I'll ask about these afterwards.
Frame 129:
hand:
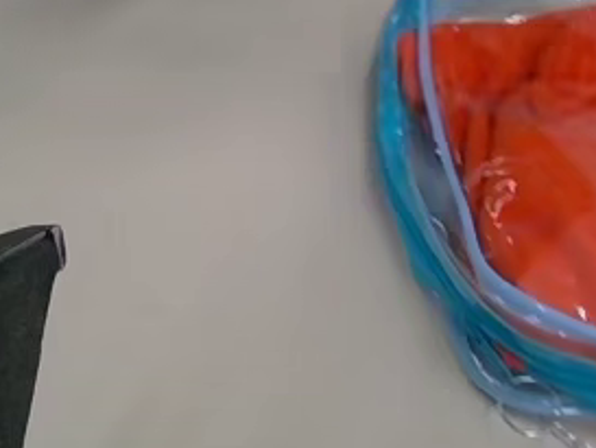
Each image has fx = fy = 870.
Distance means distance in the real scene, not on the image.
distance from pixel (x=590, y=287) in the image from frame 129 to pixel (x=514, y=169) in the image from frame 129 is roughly two inches
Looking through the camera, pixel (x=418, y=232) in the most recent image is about eleven inches away.
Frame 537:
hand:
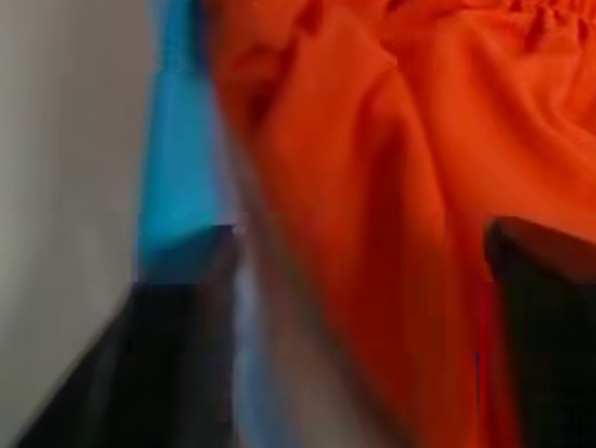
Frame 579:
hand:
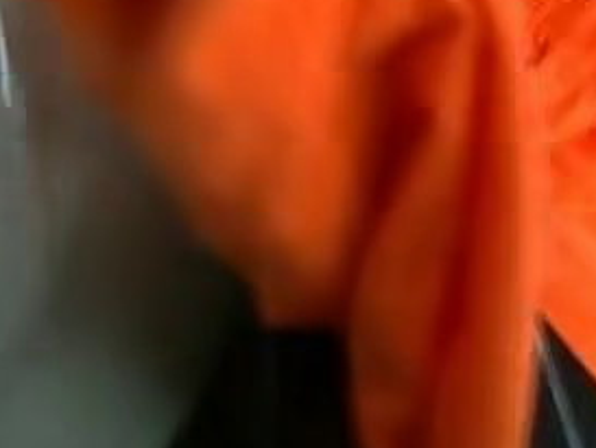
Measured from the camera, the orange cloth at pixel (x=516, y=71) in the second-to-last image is five inches away.
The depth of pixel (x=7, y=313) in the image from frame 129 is three inches.
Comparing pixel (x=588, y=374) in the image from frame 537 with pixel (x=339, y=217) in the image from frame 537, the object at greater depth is pixel (x=339, y=217) in the image from frame 537.
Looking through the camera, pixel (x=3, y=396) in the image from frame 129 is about three inches away.
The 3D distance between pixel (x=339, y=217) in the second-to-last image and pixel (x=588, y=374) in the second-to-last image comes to two inches.
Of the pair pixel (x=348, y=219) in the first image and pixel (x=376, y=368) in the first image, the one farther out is pixel (x=348, y=219) in the first image.
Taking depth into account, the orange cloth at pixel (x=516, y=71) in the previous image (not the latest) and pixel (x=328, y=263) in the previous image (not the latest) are two inches apart.
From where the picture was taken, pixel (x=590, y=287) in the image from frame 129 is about nine inches away.
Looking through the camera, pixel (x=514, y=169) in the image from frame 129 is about eleven inches away.
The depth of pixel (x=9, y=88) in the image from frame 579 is three inches.
